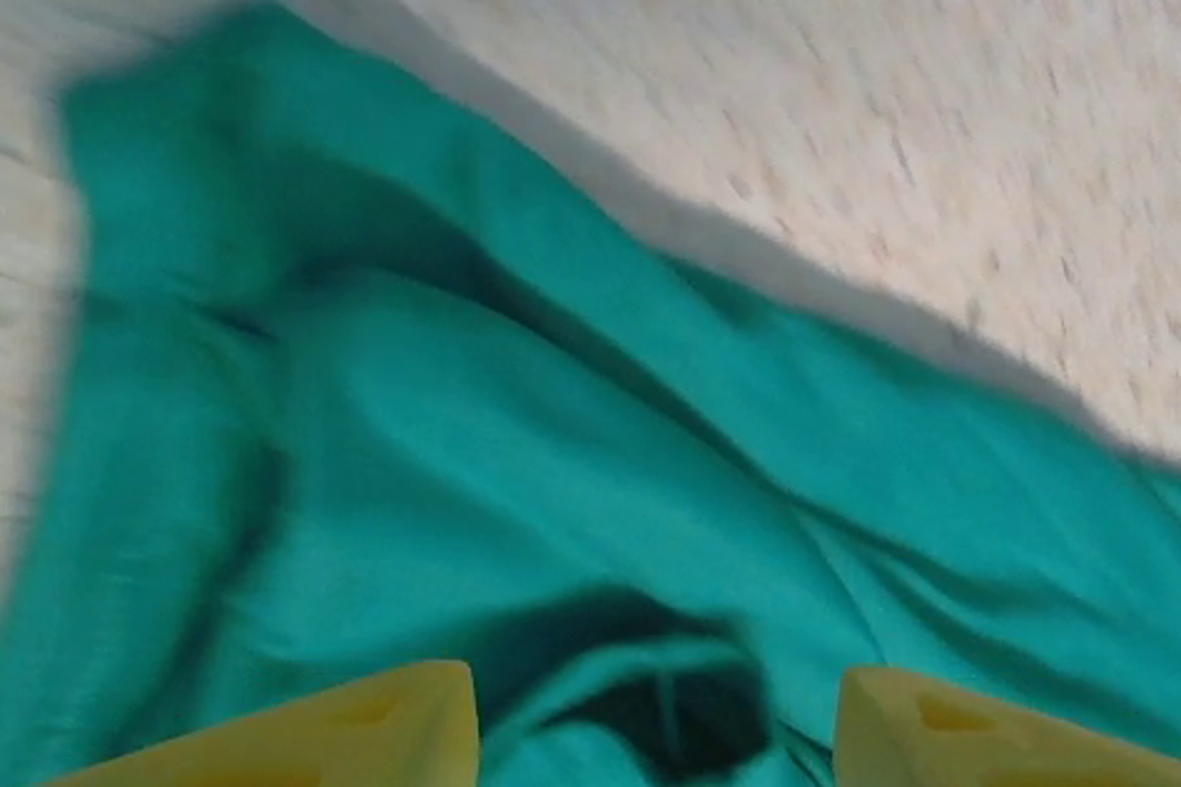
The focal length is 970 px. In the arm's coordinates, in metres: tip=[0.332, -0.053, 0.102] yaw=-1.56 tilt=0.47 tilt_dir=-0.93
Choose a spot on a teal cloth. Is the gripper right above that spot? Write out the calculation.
Teal cloth: pixel (397, 414)
Spot straight below the gripper: (475, 462)
Error right in the image ~ -0.013 m
Error up in the image ~ 0.010 m
Image right, in the arm's axes = (cos(yaw), sin(yaw)) = (cos(-1.56), sin(-1.56)) = (0.011, -1.000)
Image up, in the arm's axes = (-sin(yaw), cos(yaw)) = (1.000, 0.011)
Move = error right * image right + error up * image up = -0.013 * (0.011, -1.000) + 0.010 * (1.000, 0.011) = (0.010, 0.013) m
Goal = tip + move = (0.332, -0.053) + (0.010, 0.013) = (0.342, -0.040) m
Length of the move = sqrt(0.010**2 + 0.013**2) = 0.016 m
Lined up (within 0.02 m)? 0.016 < 0.02, so yes
